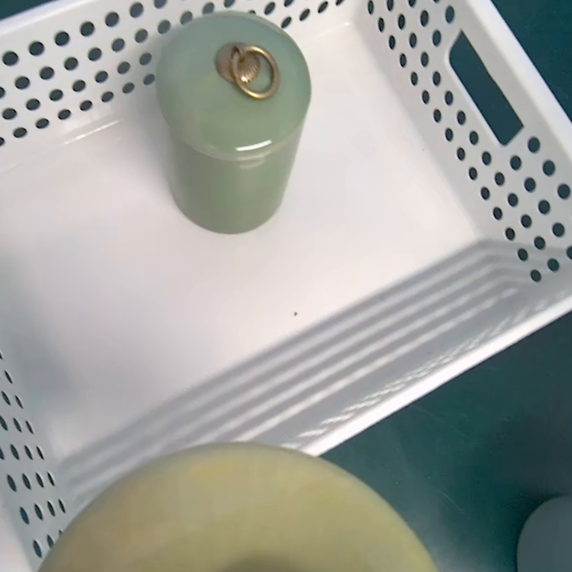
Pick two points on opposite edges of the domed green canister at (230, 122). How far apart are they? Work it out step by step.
Real span ≈ 6.7 cm
Opposite edges: (170, 131), (306, 112)
Span in pixels = √((306 - 170)² + (131 - 112)²) = 137 px
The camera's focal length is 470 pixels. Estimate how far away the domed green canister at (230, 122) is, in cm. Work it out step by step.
Distance from the camera = focal length · real span / span in pixels = 470 · 6.7 / 137 = 23.0 cm
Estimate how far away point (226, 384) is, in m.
0.29
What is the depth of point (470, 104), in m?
0.29
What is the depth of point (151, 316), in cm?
29.3
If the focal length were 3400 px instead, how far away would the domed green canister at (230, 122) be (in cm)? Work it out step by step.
Distance from the camera = focal length · real span / span in pixels = 3400 · 6.7 / 137 = 166.3 cm
